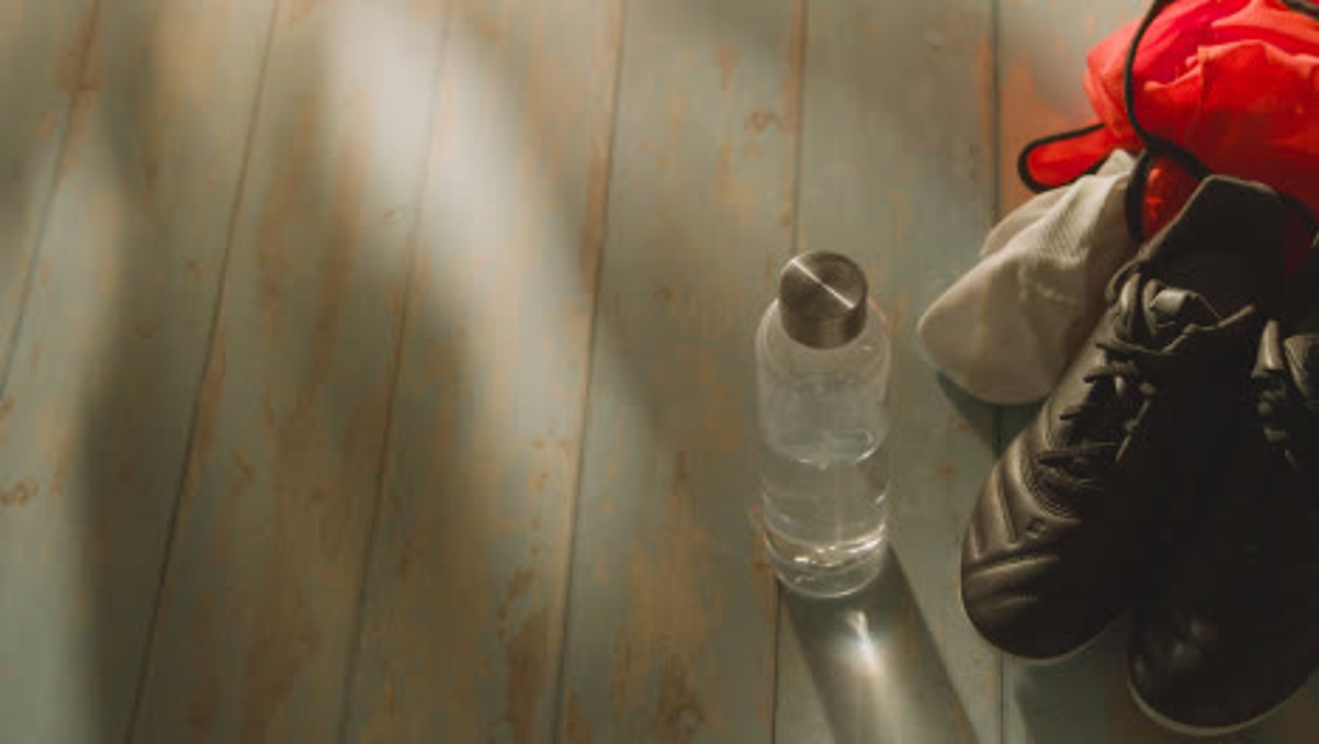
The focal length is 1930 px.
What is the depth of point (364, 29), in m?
1.292
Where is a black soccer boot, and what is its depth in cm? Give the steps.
Pixel: (1125, 432)
Opposite edges: (1001, 646), (1261, 190)
Size in pixels = √((1261 − 1001)² + (646 − 190)²) = 525 px
Actual size ≈ 27.5 cm
Depth = focal length × actual size / size in pixels = 1930 × 27.5 / 525 = 101.1 cm
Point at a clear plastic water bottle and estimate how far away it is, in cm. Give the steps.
Pixel: (824, 426)
Opposite edges: (821, 252), (827, 596)
Size in pixels = √((827 − 821)² + (596 − 252)²) = 344 px
Actual size ≈ 19.2 cm
Depth = focal length × actual size / size in pixels = 1930 × 19.2 / 344 = 107.7 cm
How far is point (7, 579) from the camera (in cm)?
115.4
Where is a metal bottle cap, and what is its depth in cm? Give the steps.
Pixel: (821, 300)
Opposite edges: (813, 252), (830, 348)
Size in pixels = √((830 − 813)² + (348 − 252)²) = 97 px
Actual size ≈ 4.8 cm
Depth = focal length × actual size / size in pixels = 1930 × 4.8 / 97 = 95.5 cm
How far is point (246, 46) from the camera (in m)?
1.295
